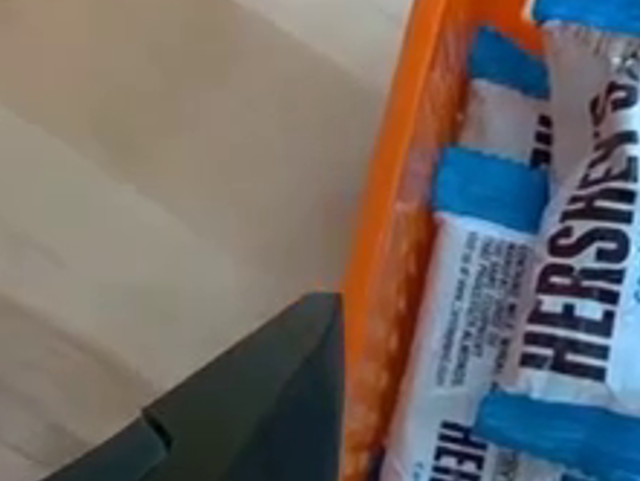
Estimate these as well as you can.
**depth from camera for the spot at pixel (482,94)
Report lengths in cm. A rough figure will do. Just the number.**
18

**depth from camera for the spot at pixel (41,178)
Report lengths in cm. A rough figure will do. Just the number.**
19

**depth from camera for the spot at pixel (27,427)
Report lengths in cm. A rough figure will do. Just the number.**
19

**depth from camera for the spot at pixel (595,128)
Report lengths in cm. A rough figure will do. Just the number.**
16

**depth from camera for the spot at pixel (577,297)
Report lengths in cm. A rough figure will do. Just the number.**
15

